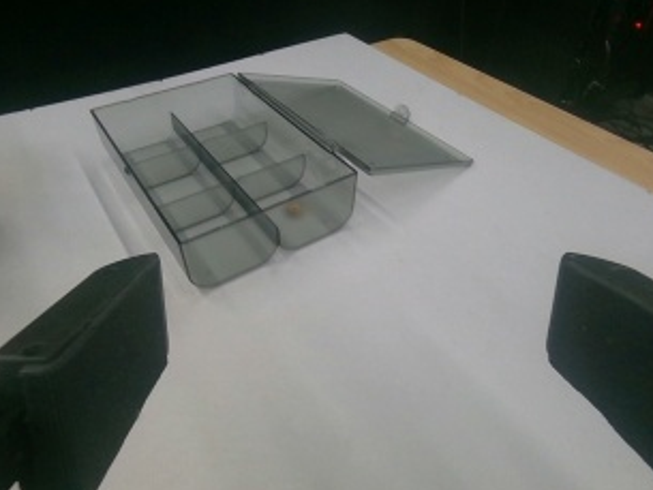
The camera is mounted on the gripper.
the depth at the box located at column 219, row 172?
Approximately 34.8 cm
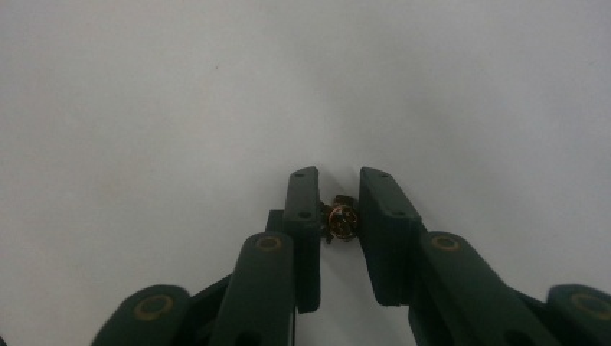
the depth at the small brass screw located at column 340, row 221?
Approximately 9.1 cm
